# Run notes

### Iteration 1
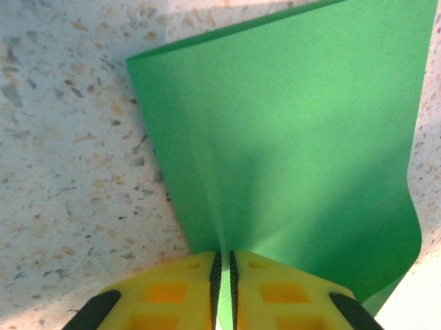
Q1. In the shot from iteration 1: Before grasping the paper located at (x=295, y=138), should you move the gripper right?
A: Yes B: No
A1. A


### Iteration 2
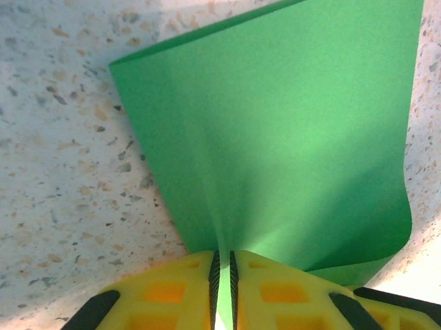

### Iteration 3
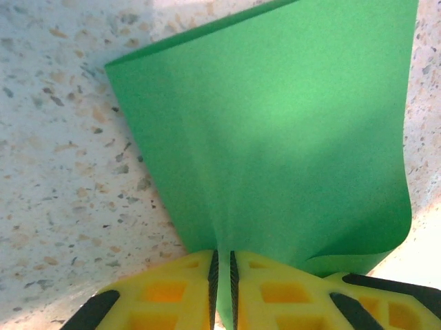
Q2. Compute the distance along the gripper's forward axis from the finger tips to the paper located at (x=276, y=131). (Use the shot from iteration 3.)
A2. 9 mm


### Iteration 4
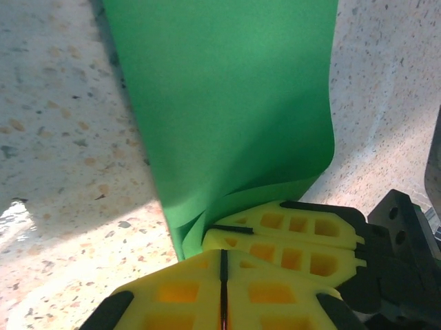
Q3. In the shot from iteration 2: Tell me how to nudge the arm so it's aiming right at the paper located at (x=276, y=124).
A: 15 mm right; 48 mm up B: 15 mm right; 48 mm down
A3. A


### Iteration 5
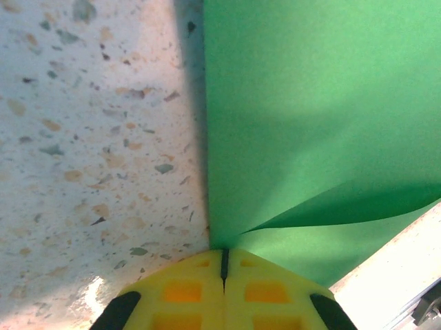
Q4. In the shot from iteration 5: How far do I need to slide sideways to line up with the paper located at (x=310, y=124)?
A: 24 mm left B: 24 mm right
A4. B

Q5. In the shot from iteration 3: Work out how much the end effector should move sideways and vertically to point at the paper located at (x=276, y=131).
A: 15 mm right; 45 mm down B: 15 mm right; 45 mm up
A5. B

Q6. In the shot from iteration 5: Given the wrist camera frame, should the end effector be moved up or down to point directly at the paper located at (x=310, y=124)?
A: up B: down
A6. A

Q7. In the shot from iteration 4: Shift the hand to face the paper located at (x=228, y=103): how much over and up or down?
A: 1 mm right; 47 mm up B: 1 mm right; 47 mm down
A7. A

